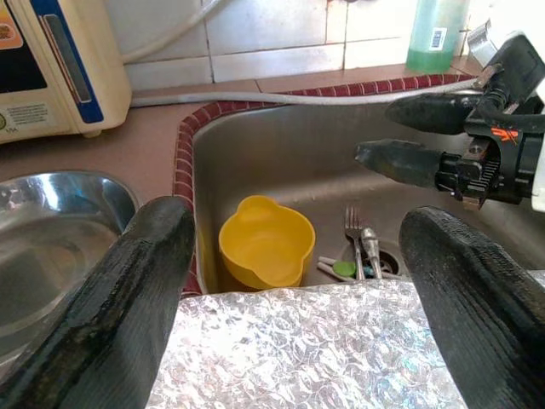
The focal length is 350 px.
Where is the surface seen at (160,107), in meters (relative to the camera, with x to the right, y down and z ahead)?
(-0.140, -0.118, 0.419)

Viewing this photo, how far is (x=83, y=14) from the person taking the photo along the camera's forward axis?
0.918 feet

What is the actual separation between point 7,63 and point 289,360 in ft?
1.035

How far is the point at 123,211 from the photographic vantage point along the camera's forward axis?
237 mm

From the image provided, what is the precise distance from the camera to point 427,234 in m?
0.090

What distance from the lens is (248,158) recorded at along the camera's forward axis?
0.453m

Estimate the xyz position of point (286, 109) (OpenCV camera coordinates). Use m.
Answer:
(0.015, -0.120, 0.435)

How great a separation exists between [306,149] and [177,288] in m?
0.403

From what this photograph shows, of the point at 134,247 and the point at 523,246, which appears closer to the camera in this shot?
the point at 134,247

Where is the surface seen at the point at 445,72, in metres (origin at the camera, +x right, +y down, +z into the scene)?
(0.246, -0.188, 0.487)

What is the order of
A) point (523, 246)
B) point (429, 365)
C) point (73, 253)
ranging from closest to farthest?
point (429, 365)
point (73, 253)
point (523, 246)

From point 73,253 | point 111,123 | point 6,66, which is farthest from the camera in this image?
point 111,123

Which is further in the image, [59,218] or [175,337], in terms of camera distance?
[59,218]

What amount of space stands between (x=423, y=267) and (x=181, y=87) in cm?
45.4

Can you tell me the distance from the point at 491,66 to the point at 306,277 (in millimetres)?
276

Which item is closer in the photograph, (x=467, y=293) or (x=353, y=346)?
(x=467, y=293)

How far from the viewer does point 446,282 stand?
79 millimetres

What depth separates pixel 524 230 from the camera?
439 mm

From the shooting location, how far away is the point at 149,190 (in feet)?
0.941

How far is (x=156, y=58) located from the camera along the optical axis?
45.0cm

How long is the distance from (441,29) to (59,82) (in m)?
0.453

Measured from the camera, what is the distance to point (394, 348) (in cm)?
12.9

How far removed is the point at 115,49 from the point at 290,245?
0.934 feet
